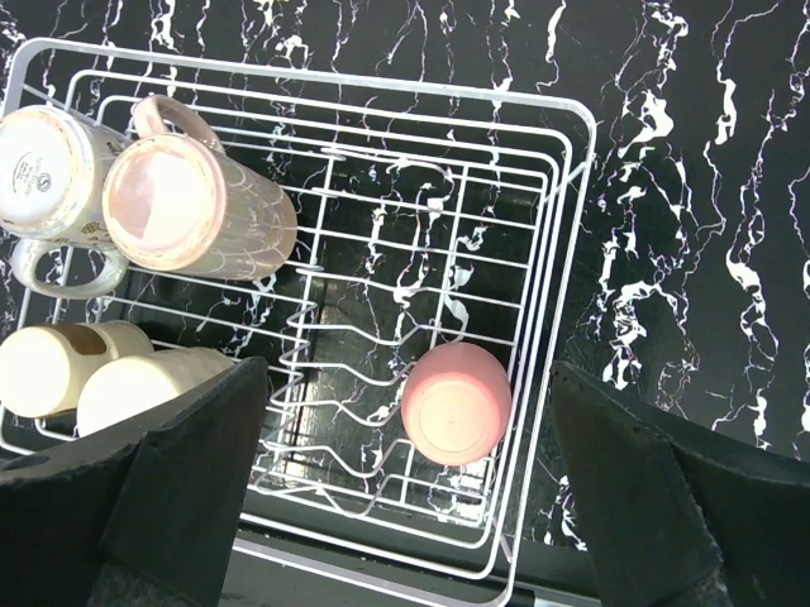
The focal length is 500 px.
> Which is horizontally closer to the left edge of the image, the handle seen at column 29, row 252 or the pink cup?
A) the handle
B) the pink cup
A)
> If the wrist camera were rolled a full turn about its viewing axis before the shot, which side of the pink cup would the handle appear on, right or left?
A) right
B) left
B)
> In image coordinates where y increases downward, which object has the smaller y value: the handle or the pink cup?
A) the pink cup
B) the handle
B)
